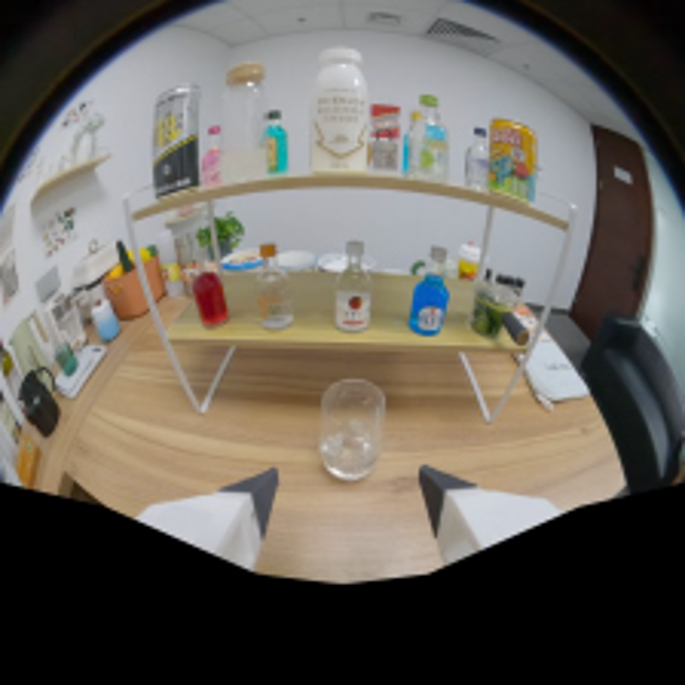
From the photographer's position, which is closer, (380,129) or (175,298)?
(175,298)

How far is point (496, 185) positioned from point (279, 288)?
25.3 centimetres

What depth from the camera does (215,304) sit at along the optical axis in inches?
11.49

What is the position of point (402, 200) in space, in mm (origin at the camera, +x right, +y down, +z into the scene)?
(445, -1082, 1763)

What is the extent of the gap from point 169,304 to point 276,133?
2.115ft

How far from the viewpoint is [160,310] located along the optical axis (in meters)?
0.666

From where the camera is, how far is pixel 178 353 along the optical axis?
0.513 meters

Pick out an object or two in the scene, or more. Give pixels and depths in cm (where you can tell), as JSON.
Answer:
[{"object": "blue-liquid bottle", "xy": [429, 295], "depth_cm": 26.8}, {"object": "large white jug", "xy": [340, 111]}, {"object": "dark green bottle", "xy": [487, 307], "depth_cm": 27.4}, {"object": "red label", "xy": [353, 304], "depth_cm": 27.5}, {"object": "red-liquid bottle", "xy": [209, 292], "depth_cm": 28.0}, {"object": "clear empty glass tumbler", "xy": [353, 429]}]

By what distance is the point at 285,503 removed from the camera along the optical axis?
0.939 feet

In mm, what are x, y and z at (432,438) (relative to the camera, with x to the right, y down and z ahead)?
(134, 140, 365)

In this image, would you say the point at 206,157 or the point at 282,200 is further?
the point at 282,200

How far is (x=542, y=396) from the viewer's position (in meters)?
0.399

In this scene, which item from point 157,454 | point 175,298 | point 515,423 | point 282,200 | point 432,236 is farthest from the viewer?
point 432,236

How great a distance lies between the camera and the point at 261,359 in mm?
504

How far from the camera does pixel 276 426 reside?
0.381m

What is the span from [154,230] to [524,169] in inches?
58.86

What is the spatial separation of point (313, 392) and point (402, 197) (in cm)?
183.1

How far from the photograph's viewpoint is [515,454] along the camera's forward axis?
327 mm
